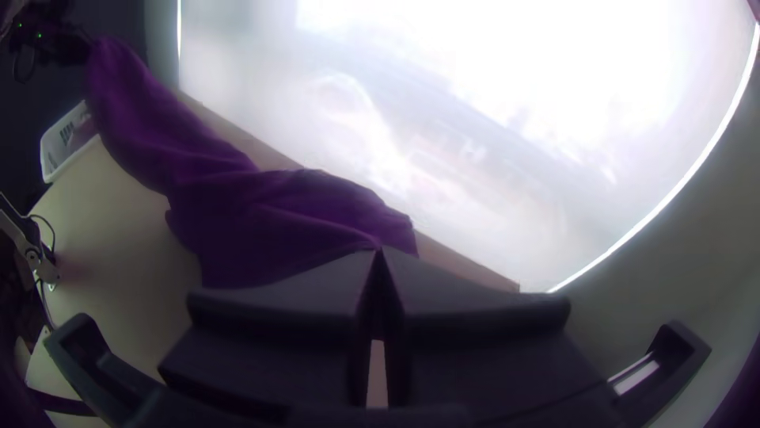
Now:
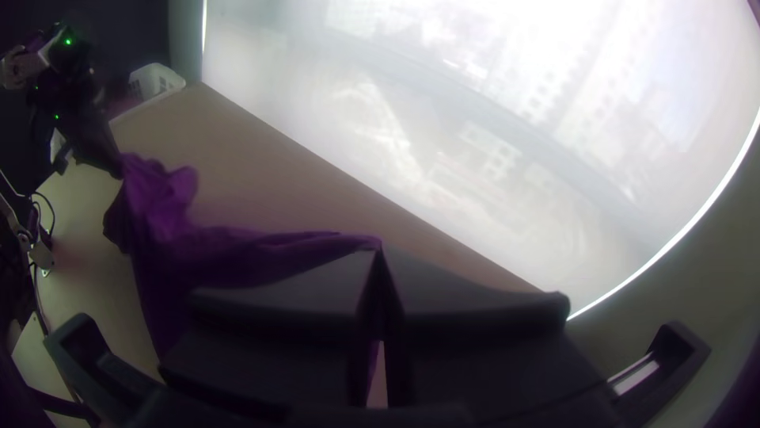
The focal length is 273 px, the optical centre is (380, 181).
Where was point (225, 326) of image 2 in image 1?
on the gripper
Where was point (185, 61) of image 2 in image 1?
[162, 64]
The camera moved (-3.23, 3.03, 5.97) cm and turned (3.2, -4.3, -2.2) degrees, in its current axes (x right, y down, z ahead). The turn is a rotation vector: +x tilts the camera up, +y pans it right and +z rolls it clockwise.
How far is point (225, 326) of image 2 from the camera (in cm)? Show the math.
In image 1: it moves with the camera, so can't triangulate
Estimated depth ≈ 3.6 cm
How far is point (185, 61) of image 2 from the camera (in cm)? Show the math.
In image 1: (162, 64)
Lens distortion: too large to triangulate
Estimated depth ≈ 112.2 cm
